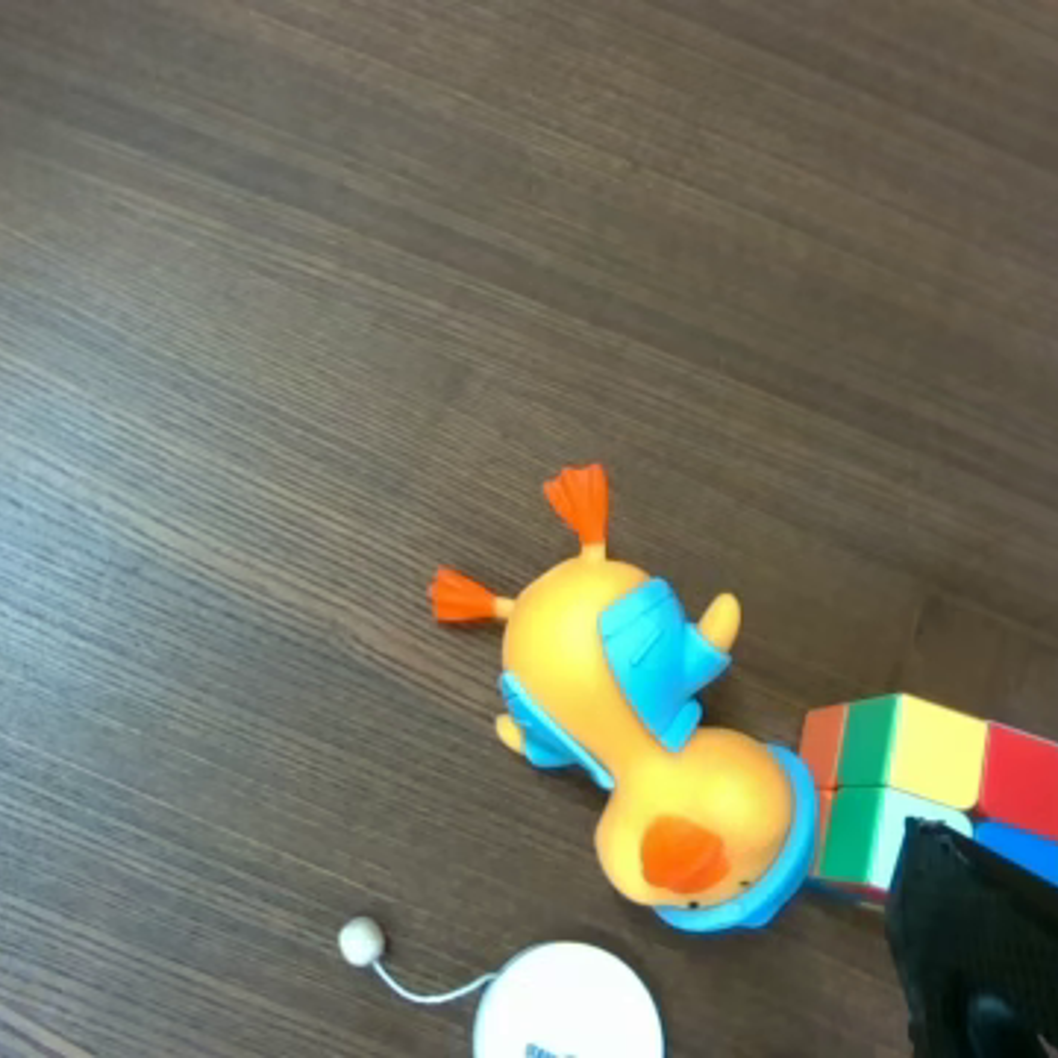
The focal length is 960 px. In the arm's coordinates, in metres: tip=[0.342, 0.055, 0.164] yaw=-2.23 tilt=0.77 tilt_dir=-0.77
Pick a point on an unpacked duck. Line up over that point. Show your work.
Unpacked duck: at (630, 721)
Where the gripper would land: (360, 848)
Offset right in the image: about 0.064 m
Offset up in the image: about 0.030 m
Image right, in the arm's axes = (cos(yaw), sin(yaw)) = (cos(-2.23), sin(-2.23)) = (-0.612, -0.790)
Image up, in the arm's axes = (-sin(yaw), cos(yaw)) = (0.790, -0.612)
Move = offset right * image right + offset up * image up = 0.064 * (-0.612, -0.790) + 0.030 * (0.790, -0.612) = (-0.015, -0.069) m
Goal = tip + move = (0.342, 0.055) + (-0.015, -0.069) = (0.327, -0.014) m
Distance to move = sqrt((-0.015)^2 + (-0.069)^2) = 0.071 m
Lined up before moving (within 0.02 m)? 0.071 >= 0.02, so no
